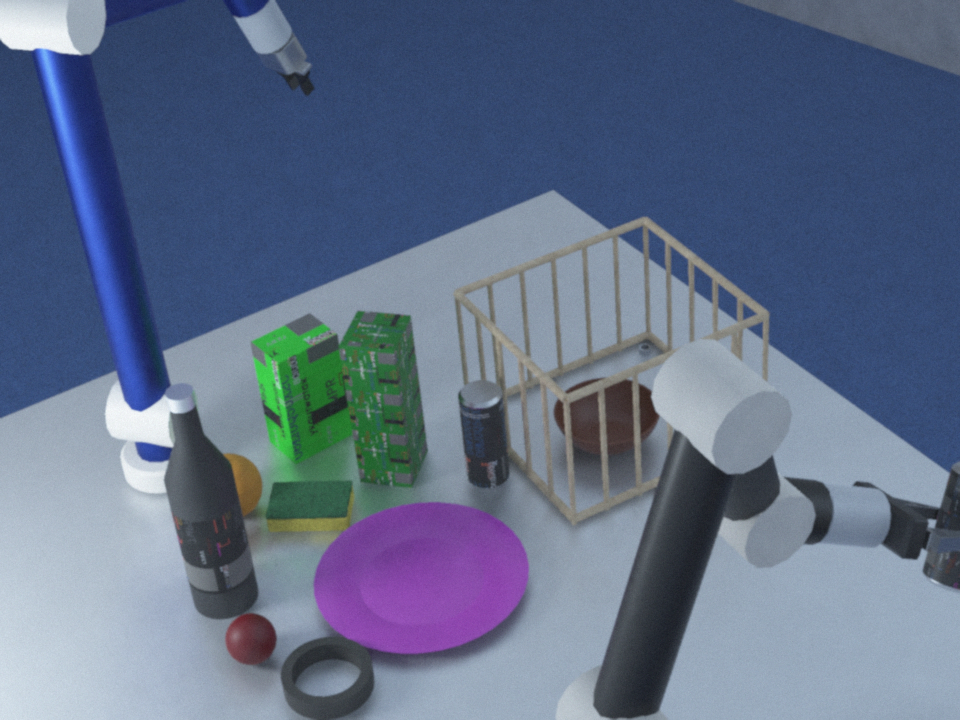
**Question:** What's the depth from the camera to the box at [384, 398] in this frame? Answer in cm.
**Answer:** About 212 cm.

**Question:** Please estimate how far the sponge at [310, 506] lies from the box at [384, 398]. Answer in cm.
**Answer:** My estimate is 16 cm.

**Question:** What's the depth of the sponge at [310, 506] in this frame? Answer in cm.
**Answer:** 214 cm, roughly.

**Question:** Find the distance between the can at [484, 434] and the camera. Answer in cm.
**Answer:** Looks like 213 cm.

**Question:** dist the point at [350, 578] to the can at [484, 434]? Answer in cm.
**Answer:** 23 cm

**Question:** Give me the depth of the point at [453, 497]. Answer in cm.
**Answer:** Depth: 217 cm.

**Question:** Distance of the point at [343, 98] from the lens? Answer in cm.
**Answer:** Its depth is about 490 cm.

